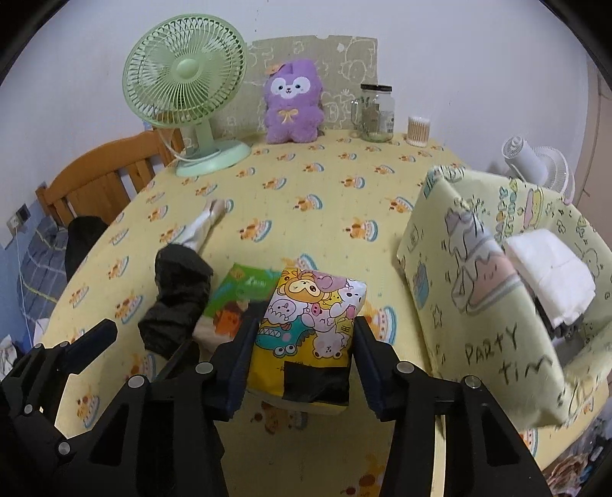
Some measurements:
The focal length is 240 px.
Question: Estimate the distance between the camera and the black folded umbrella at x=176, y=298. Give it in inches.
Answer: Maybe 6.3 inches.

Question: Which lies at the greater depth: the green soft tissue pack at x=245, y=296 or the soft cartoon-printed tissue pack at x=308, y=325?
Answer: The green soft tissue pack is the farther one.

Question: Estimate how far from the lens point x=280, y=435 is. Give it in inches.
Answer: Looks like 4.5 inches.

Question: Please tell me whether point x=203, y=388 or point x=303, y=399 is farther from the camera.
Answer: Farther: point x=303, y=399

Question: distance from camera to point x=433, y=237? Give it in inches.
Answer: 5.0 inches, roughly.

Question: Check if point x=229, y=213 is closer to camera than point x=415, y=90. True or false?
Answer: true

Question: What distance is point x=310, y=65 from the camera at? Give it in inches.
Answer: About 16.2 inches from the camera.

